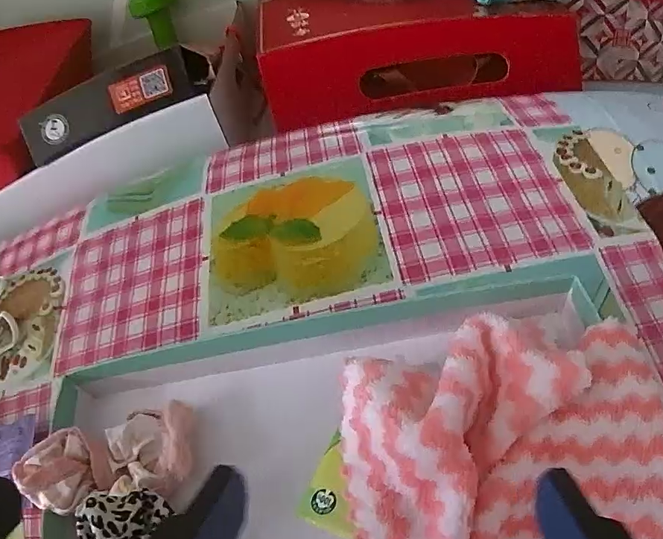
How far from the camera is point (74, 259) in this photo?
1.110ft

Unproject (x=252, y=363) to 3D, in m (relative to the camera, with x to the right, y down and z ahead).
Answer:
(-0.043, 0.049, 0.238)

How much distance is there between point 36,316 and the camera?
0.317 meters

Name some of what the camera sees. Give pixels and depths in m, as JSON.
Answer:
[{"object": "pink-and-white zigzag fluffy cloth", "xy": [496, 457], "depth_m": 0.153}, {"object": "pink floral scrunchie", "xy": [101, 464], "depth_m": 0.199}, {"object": "green packet", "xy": [325, 497], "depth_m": 0.168}, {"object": "leopard-print scrunchie", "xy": [121, 519], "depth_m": 0.168}]

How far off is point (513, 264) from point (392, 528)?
0.165m

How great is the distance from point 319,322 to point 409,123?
0.662ft

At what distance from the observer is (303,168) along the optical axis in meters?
0.335

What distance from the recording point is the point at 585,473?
0.149m

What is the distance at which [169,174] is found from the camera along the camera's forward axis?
0.370m

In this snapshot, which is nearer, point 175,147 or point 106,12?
point 175,147

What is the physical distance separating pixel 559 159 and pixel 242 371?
10.17 inches

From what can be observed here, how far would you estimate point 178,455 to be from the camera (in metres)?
0.200

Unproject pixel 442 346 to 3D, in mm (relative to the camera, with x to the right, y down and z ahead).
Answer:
(56, 38, 223)

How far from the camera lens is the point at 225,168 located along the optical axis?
354 millimetres

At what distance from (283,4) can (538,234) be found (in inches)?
16.92

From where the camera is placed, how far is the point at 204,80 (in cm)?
40.0

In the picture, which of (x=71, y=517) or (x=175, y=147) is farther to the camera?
(x=175, y=147)

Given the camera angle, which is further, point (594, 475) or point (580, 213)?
point (580, 213)
